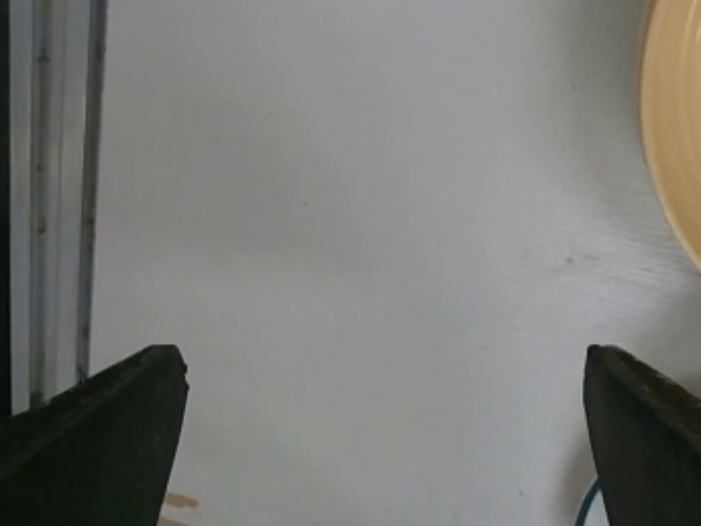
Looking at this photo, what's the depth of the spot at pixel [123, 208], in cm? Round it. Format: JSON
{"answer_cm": 34}
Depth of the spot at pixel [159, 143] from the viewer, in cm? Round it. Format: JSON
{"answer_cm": 32}
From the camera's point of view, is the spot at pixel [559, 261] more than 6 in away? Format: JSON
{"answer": true}
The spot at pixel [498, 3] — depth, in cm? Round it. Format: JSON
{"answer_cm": 27}
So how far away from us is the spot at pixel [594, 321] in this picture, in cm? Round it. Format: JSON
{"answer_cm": 32}
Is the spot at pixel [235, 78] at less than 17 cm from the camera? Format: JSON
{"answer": false}
